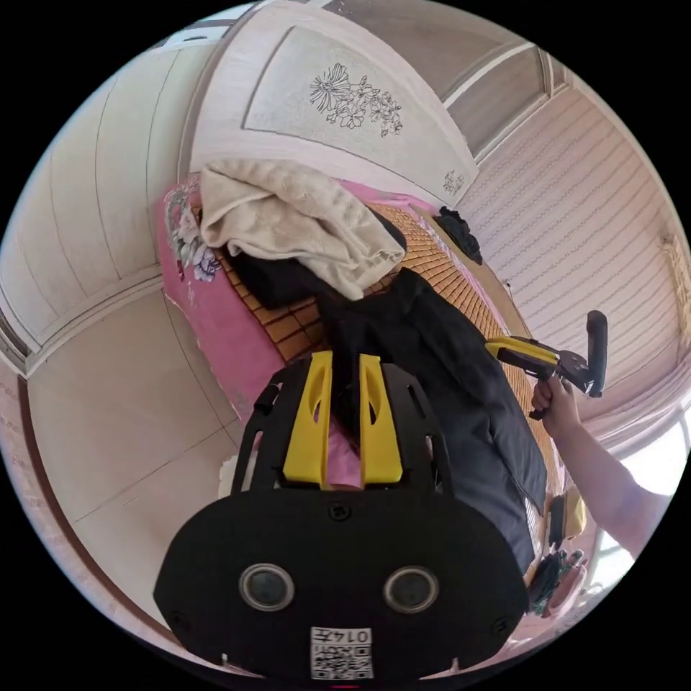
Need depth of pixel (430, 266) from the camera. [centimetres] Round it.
61
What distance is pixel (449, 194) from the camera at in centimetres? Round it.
120
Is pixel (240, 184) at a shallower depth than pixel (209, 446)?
yes
